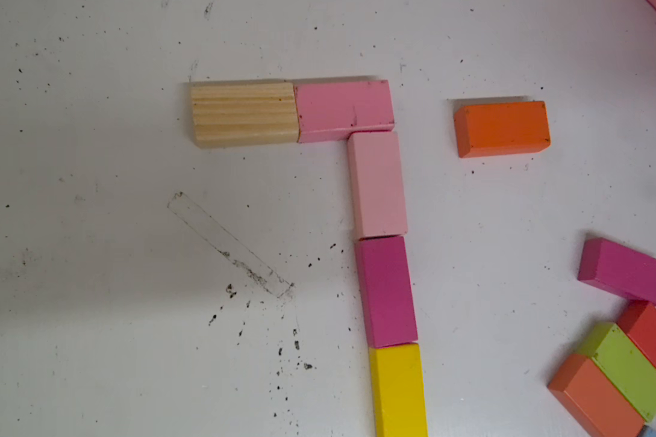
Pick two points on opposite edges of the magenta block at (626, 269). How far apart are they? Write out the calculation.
Actual size ~ 3.2 cm
Opposite edges: (617, 294), (634, 249)
Apparent size = sqrt((634 - 617)**2 + (294 - 249)**2) = 48 px
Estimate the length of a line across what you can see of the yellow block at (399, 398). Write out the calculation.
Actual size ~ 3.0 cm
Opposite edges: (374, 401), (423, 396)
Apparent size = sqrt((423 - 374)**2 + (401 - 396)**2) = 49 px
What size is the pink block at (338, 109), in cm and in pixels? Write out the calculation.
Actual size ~ 5.9 cm
Opposite edges: (297, 113), (391, 106)
Apparent size = sqrt((391 - 297)**2 + (113 - 106)**2) = 94 px
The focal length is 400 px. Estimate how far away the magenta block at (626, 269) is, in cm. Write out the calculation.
Depth = focal length * actual size / apparent size = 400 * 3.2 / 48 = 26.7 cm
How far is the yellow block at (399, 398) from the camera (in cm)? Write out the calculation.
Depth = focal length * actual size / apparent size = 400 * 3.0 / 49 = 24.5 cm
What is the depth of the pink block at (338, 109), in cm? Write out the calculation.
Depth = focal length * actual size / apparent size = 400 * 5.9 / 94 = 25.1 cm
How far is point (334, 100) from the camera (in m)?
0.244
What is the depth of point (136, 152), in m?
0.235
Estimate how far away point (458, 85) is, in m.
0.277
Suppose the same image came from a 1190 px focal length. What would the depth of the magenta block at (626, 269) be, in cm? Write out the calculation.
Depth = focal length * actual size / apparent size = 1190 * 3.2 / 48 = 79.3 cm
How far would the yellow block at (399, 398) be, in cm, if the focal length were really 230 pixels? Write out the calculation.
Depth = focal length * actual size / apparent size = 230 * 3.0 / 49 = 14.1 cm
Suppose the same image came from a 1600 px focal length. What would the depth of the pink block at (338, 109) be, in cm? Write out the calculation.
Depth = focal length * actual size / apparent size = 1600 * 5.9 / 94 = 100.4 cm
